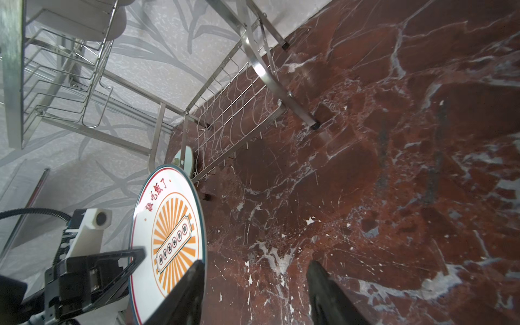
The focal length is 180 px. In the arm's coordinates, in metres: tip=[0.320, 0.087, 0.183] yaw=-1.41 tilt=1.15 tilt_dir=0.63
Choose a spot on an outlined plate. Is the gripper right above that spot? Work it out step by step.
Outlined plate: at (168, 229)
Where the gripper would land: (361, 266)
Gap right in the image ≈ -0.183 m
Gap up in the image ≈ 0.043 m
Image right, in the arm's axes = (cos(yaw), sin(yaw)) = (cos(-1.41), sin(-1.41)) = (0.160, -0.987)
Image up, in the arm's axes = (-sin(yaw), cos(yaw)) = (0.987, 0.160)
Move = gap right × image right + gap up × image up = -0.183 × (0.160, -0.987) + 0.043 × (0.987, 0.160) = (0.013, 0.188) m
Target = tip + move = (0.320, 0.087) + (0.013, 0.188) = (0.333, 0.275) m
Distance to move = √(0.013² + 0.188²) = 0.188 m
Lined up (within 0.02 m)? 0.188 ≥ 0.02, so no
